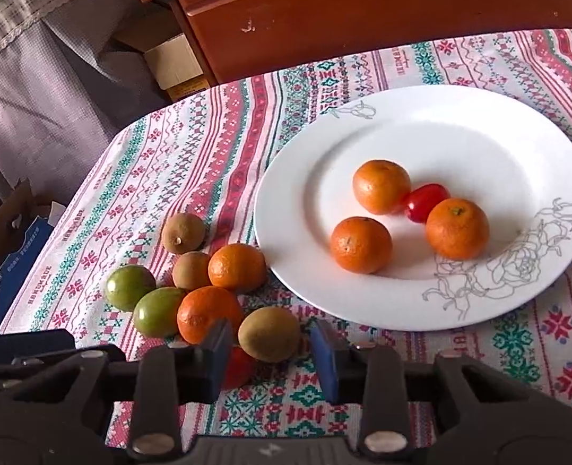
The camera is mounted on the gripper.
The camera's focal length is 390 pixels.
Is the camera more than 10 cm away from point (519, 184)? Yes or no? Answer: Yes
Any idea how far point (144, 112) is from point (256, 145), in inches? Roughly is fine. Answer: 14 in
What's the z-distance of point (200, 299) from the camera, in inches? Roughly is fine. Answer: 8 in
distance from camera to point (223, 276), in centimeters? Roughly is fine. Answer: 21 cm
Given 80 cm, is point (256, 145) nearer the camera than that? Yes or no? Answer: Yes
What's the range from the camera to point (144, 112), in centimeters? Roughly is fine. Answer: 59 cm
